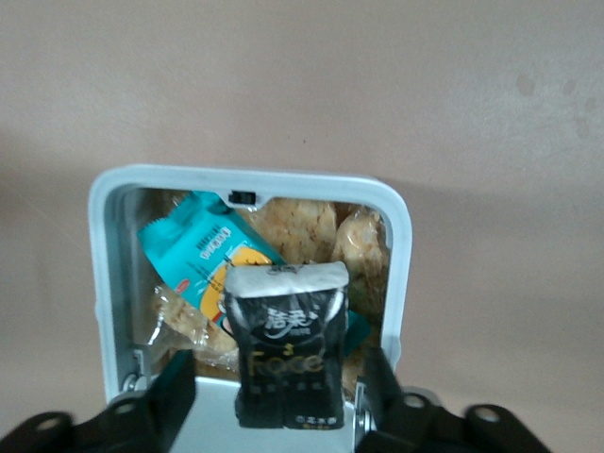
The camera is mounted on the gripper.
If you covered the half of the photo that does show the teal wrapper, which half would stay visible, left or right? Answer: right
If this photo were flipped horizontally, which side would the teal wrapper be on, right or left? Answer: right
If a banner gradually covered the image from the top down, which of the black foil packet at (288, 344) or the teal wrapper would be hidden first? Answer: the teal wrapper
